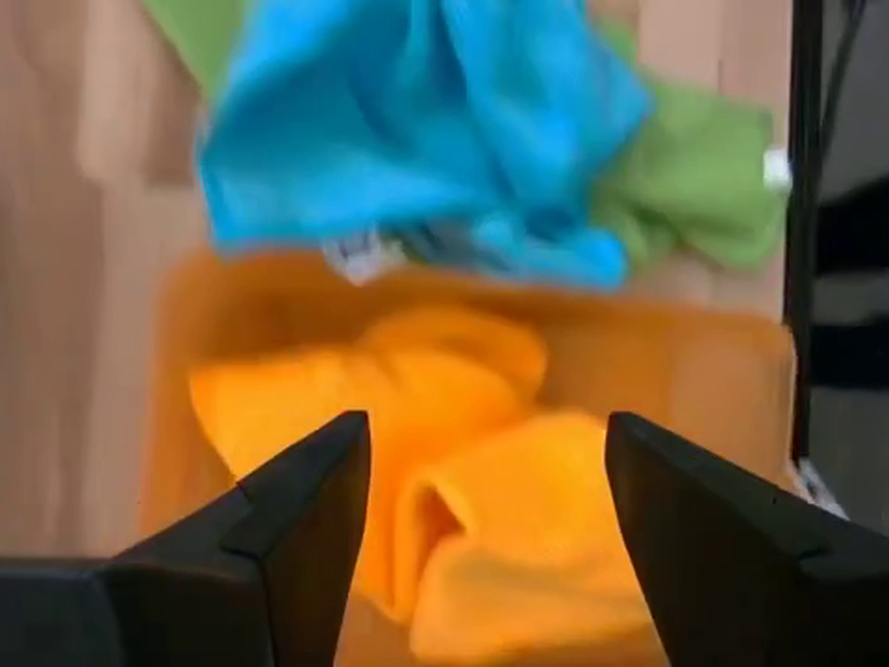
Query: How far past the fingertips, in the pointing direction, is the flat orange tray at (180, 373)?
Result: The flat orange tray at (180, 373): 13.8 cm.
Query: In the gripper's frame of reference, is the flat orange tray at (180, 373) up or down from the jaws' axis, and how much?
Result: The TCP, moving up or down in the end effector's frame to center on the flat orange tray at (180, 373), needs to go 4.6 cm down.
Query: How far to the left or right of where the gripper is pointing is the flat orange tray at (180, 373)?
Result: 12.2 cm to the left to line up with the flat orange tray at (180, 373).
